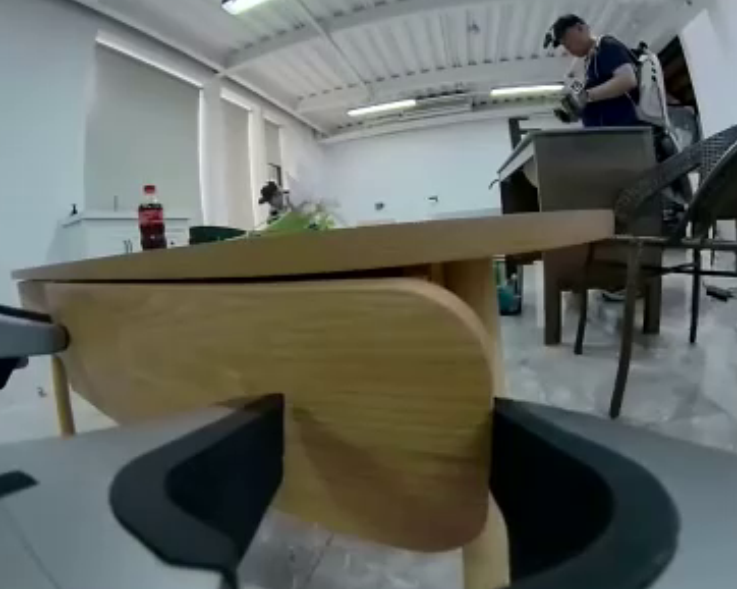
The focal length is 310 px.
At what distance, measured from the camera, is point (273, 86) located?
4.060m

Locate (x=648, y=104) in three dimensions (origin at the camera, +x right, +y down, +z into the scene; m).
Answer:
(1.370, -0.890, 0.996)

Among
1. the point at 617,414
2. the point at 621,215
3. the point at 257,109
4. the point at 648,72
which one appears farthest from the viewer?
the point at 257,109

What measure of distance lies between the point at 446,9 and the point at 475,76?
68.33 inches

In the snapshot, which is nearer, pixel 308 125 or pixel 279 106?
pixel 279 106

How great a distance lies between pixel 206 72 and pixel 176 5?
109.0 centimetres

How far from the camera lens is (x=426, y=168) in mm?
5023

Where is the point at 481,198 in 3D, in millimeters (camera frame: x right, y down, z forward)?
(1921, -1607, 4860)

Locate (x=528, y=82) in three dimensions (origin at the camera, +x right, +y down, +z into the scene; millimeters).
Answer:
(2450, -3212, 3715)

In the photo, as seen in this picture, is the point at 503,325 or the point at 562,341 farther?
the point at 503,325

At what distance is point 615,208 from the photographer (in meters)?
0.817

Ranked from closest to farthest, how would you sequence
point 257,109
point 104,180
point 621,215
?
point 621,215 < point 104,180 < point 257,109

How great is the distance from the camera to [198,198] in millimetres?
3395

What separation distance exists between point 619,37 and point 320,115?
496.8cm

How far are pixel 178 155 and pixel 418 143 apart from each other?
12.498 feet

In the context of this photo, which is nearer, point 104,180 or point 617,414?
point 617,414

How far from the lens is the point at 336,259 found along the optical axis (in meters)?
0.106

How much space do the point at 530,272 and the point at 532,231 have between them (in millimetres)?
2097

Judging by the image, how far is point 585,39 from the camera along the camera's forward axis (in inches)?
42.35

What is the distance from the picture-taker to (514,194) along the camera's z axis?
5.097 ft

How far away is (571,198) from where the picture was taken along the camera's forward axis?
0.886 metres

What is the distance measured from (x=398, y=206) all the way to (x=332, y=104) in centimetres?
208.1

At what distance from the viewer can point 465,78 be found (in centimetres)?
378.8
